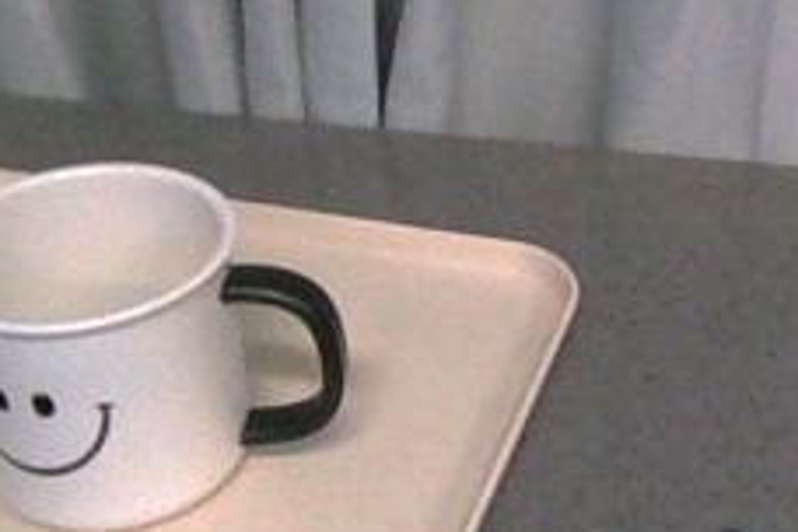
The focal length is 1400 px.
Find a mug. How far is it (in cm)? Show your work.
Location: (82, 288)
Edges: (79, 164), (202, 499)
Size in pixels = sqrt((202 - 79)^2 + (499 - 164)^2) = 357 px
Actual size ≈ 11.8 cm
Distance = focal length * actual size / size in pixels = 1400 * 11.8 / 357 = 46.3 cm
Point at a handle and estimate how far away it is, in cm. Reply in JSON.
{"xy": [253, 281], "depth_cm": 42.9}
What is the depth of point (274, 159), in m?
0.68
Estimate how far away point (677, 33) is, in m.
0.62
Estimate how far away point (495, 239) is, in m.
0.58
